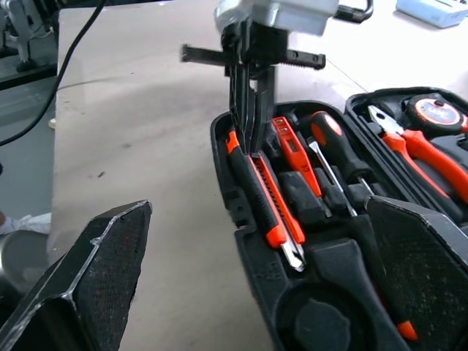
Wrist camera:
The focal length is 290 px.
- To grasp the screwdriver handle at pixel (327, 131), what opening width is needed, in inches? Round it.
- 1 in
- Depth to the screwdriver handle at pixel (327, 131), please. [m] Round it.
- 0.26 m
